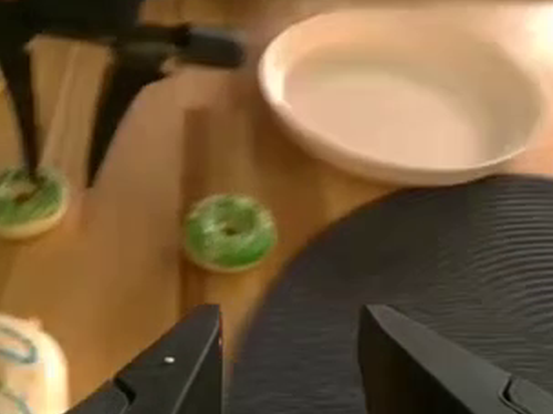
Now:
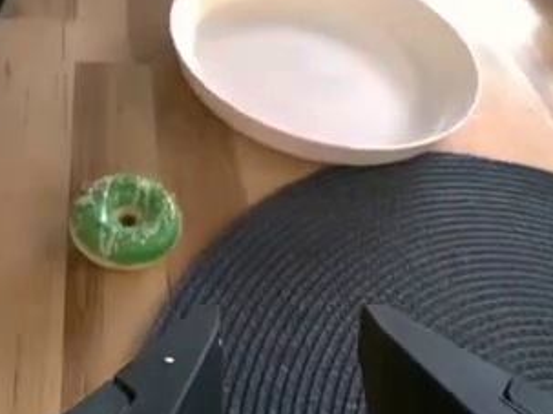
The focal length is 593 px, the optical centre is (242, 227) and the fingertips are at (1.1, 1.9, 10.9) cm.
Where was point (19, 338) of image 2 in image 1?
[142, 321]
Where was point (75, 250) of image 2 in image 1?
[186, 255]
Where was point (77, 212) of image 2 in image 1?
[187, 225]
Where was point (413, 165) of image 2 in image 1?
[485, 185]
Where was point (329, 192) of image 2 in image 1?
[405, 209]
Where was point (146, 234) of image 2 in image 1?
[244, 242]
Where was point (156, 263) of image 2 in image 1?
[253, 266]
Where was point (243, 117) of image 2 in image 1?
[324, 148]
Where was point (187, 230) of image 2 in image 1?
[280, 239]
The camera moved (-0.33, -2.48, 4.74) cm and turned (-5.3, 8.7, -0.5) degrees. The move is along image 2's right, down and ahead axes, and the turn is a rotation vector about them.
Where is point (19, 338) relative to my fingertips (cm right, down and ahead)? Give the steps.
Match in image 1: (142, 321)
Lens distortion: small
Corrected for the turn = (142, 321) rotated by (5.3, -8.7, 0.5) degrees = (47, 267)
Disparity in y = 267 - 338 = -71 px
Pixels from centre = 267 - 227 = 40 px
Depth = (focal length * move down - pixels from centre * move ahead) / disparity = (593 * (-2.48) - 40 * 4.74) / (-71) = (-1470.64 - 189.6) / (-71) = -1660.24 / (-71) = 23.4 cm
Right of the camera = (x - centre x) * depth / focal length = (19 - 242) * 23.4 / 593 = -8.8 cm
Down from the camera = (y - centre y) * depth / focal length = (338 - 227) * 23.4 / 593 = 4.4 cm
From the fingertips = (right, down, depth) - fingertips = (-8.8, 4.4, 23.4) - (1.1, 1.9, 10.9) = (-9.9, 2.5, 12.5) cm
Would closing now pinch that exact spot? no
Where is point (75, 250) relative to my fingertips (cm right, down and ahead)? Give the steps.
Match in image 1: (186, 255)
Lens distortion: small
Corrected for the turn = (186, 255) rotated by (5.3, -8.7, 0.5) degrees = (93, 199)
Disparity in y = 199 - 250 = -51 px
Pixels from centre = 199 - 227 = -28 px
Depth = (focal length * move down - pixels from centre * move ahead) / disparity = (593 * (-2.48) - (-28) * 4.74) / (-51) = (-1470.64 - (-132.72)) / (-51) = -1337.92 / (-51) = 26.2 cm
Right of the camera = (x - centre x) * depth / focal length = (75 - 242) * 26.2 / 593 = -7.4 cm
Down from the camera = (y - centre y) * depth / focal length = (250 - 227) * 26.2 / 593 = 1.0 cm
From the fingertips = (right, down, depth) - fingertips = (-7.4, 1.0, 26.2) - (1.1, 1.9, 10.9) = (-8.5, -0.9, 15.3) cm
Would closing now pinch that exact spot? no
